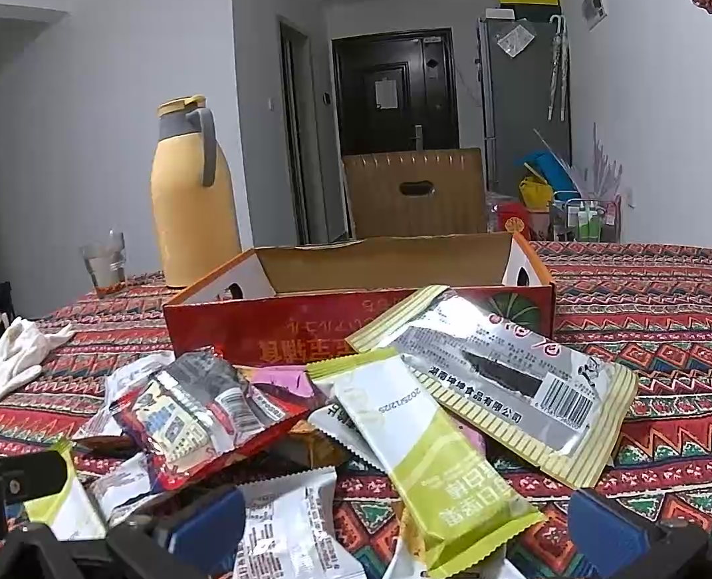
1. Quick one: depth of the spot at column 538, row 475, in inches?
about 10 inches
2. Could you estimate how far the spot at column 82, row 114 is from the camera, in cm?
about 299 centimetres
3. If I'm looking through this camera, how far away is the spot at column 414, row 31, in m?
about 4.48 metres
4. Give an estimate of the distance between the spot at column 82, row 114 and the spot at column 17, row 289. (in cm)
about 161 centimetres
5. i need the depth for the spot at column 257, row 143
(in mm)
about 3138 millimetres
